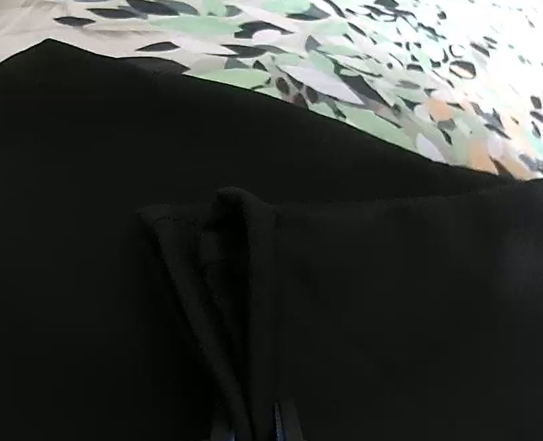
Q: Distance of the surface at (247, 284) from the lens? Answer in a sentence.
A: From the lens, the surface at (247, 284) is about 13.0 centimeters away.
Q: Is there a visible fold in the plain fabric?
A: Yes, there is.
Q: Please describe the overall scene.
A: A plain black cloth, folded and creased near its middle, fills most of the view. Behind it lies a pale surface printed with leaf-like shapes in green, white, dark grey and peach. Part of the background at the upper right is brightly lit.
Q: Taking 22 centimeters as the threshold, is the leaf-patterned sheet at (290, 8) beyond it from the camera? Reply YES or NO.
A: YES
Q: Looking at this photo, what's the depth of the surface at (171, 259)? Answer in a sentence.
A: Measured from the camera, the surface at (171, 259) is 13.1 centimeters away.
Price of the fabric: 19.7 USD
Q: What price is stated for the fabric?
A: 19.7 USD
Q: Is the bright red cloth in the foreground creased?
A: The cloth is black, not red, and it is creased.
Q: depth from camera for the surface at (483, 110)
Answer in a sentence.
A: The picture puts the surface at (483, 110) at a depth of 31.0 centimeters.
